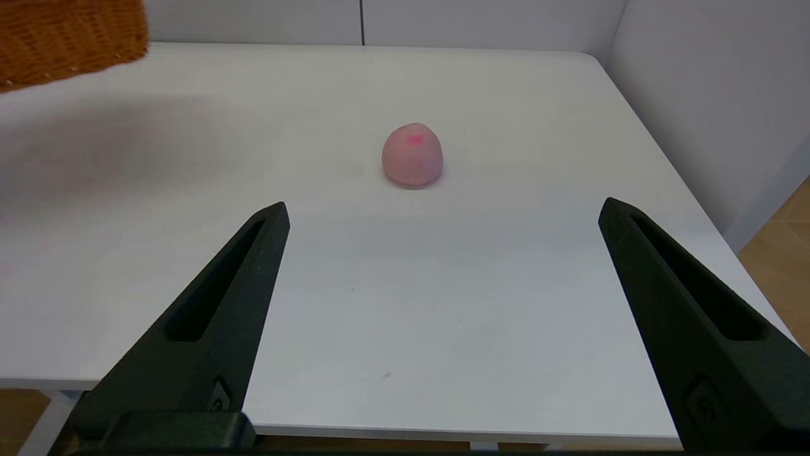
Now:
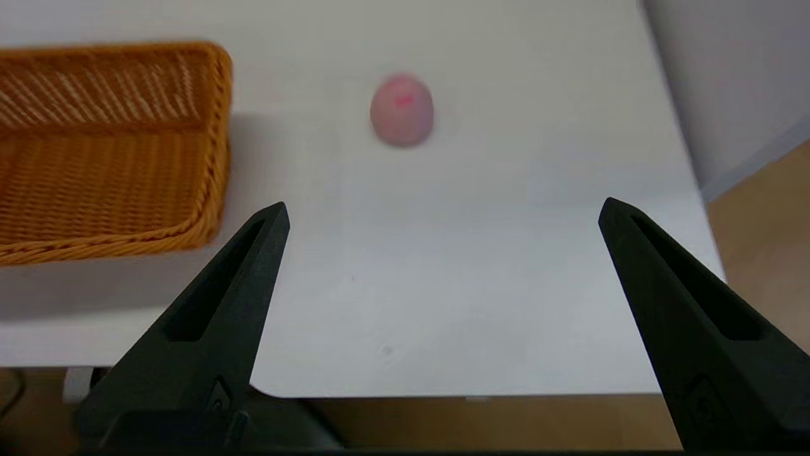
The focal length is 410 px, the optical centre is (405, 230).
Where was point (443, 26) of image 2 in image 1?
[450, 111]
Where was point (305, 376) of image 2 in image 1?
[277, 397]
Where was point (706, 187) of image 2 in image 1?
[728, 232]
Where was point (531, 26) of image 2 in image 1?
[529, 114]
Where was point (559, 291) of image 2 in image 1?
[590, 317]
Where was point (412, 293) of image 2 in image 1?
[418, 312]
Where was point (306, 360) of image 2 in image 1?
[282, 378]
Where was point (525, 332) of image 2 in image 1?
[555, 359]
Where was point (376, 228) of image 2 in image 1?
[380, 251]
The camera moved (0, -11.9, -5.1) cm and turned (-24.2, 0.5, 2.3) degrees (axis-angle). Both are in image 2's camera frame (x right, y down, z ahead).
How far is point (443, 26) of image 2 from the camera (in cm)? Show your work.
In image 1: (450, 111)
Lens distortion: small
Without the rotation = (450, 111) rotated by (24.2, -0.5, -2.3) degrees = (447, -121)
Disparity in y = -121 − 26 = -147 px
Pixels from centre = -121 − 230 = -351 px
Depth = (focal length × move down − pixels from centre × move ahead) ÷ disparity = (410 × (-11.9) − (-351) × (-5.1)) ÷ (-147) = (-4879 − 1790.1) ÷ (-147) = -6669.1 ÷ (-147) = 45.4 cm
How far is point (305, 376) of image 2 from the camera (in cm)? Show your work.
In image 1: (277, 397)
Lens distortion: small
Without the rotation = (277, 397) rotated by (24.2, -0.5, -2.3) degrees = (286, 220)
Disparity in y = 220 − 376 = -156 px
Pixels from centre = 220 − 230 = -10 px
Depth = (focal length × move down − pixels from centre × move ahead) ÷ disparity = (410 × (-11.9) − (-10) × (-5.1)) ÷ (-156) = (-4879 − 51) ÷ (-156) = -4930 ÷ (-156) = 31.6 cm
